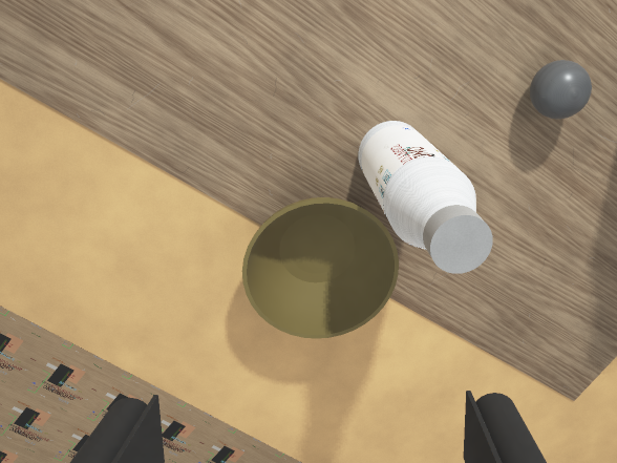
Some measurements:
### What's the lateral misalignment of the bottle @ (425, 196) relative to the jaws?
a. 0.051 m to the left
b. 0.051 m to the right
b.

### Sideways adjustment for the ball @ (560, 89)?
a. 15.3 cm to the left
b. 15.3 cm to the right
b.

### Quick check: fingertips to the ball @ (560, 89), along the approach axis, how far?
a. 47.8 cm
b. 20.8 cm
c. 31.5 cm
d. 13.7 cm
b.

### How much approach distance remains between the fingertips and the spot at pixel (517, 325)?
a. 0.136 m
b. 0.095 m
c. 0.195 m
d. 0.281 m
d.

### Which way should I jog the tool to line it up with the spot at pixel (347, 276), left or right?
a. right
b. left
a.

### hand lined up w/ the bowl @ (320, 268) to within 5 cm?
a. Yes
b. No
a.

